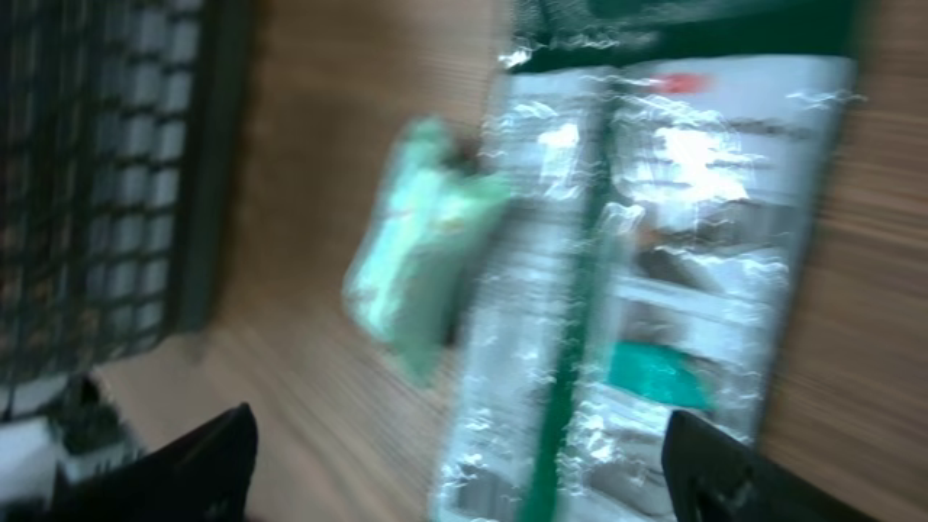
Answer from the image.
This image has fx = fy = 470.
Operator: Tool tip moves 0.07 metres along its heading. Still short of the pale green packet afterwards? (yes/no)
Robot: Yes
Operator: left/right distance from the fingertips to the pale green packet
Tell me briefly.
Robot: 0.010 metres to the left or so.
